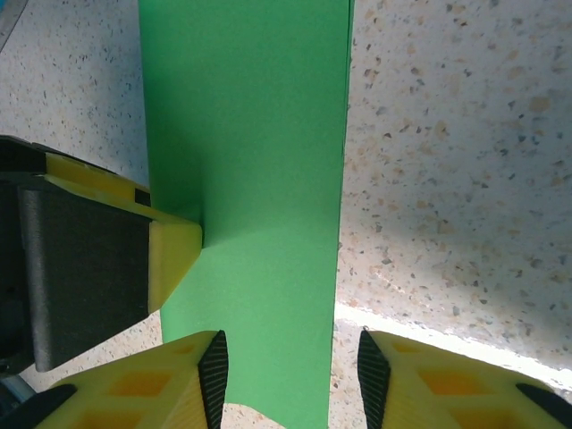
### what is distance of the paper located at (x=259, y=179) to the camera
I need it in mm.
144

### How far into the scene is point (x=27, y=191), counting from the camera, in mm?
95

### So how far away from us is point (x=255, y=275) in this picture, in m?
0.156

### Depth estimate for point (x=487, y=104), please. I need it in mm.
96

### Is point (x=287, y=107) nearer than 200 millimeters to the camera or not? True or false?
true

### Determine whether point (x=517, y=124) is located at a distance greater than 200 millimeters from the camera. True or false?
false

